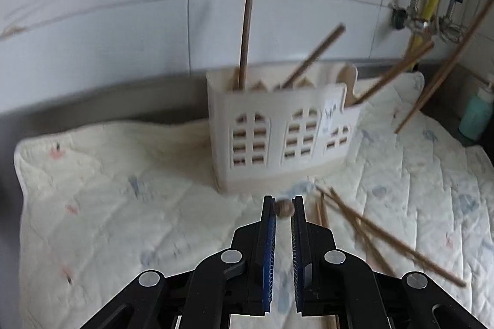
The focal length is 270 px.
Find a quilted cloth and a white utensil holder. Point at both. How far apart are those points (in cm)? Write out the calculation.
Quilted cloth: pixel (120, 199), depth ≈ 28.9 cm
White utensil holder: pixel (273, 139), depth ≈ 29.9 cm
Gap across the image ≈ 21.4 cm
Depth gap = 29.9 - 28.9 = 1.0 cm
Distance = √(gap across the image² + depth gap²) = √(21.4² + 1.0²) = 21.4 cm
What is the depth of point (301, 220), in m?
0.10
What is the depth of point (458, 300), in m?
0.22
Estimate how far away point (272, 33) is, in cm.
37.3
